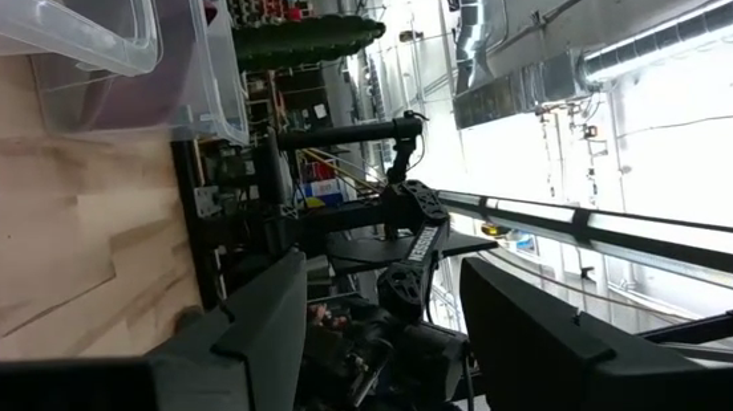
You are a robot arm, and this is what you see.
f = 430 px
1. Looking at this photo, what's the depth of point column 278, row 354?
The depth is 7.6 cm.
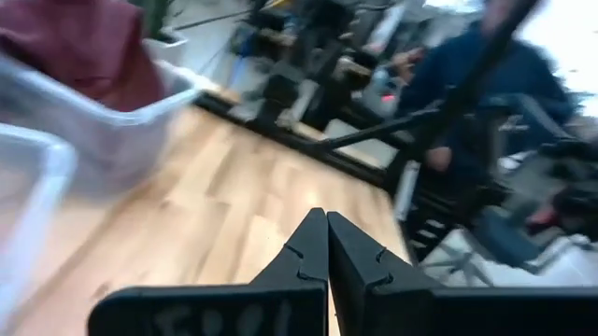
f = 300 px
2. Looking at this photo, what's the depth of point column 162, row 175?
The depth is 49.5 cm.
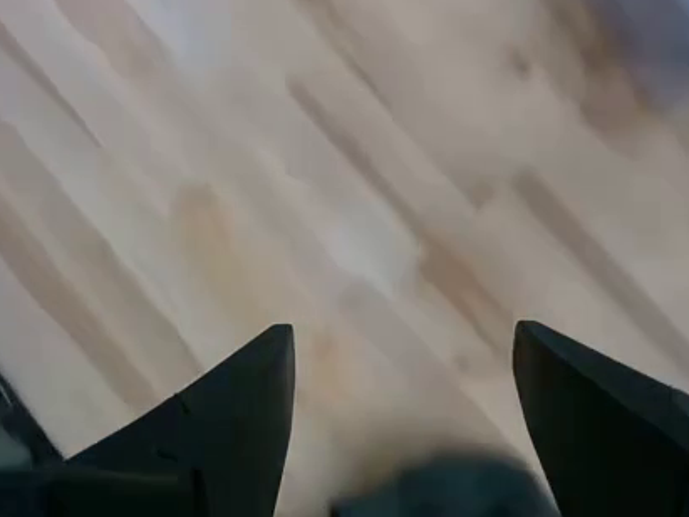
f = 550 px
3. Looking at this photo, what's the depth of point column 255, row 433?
The depth is 7.8 cm.
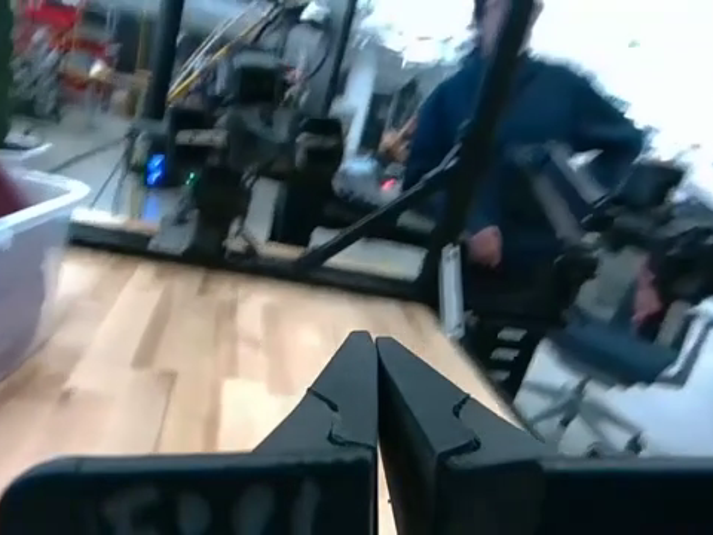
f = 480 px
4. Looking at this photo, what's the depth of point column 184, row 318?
The depth is 55.6 cm.
